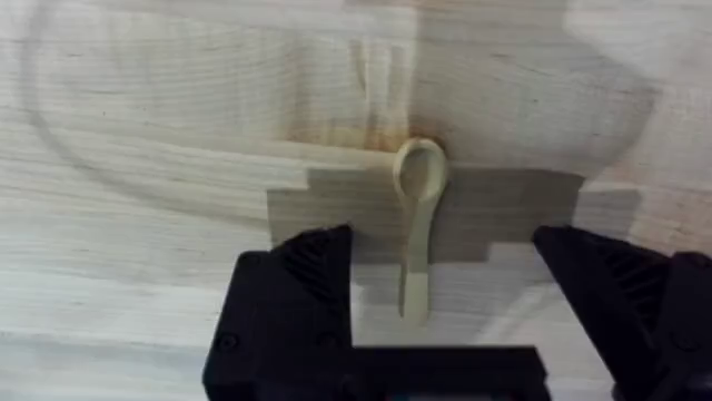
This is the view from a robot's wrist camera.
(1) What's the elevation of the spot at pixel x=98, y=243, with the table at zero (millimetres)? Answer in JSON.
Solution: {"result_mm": 0}
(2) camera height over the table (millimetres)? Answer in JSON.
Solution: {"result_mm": 176}
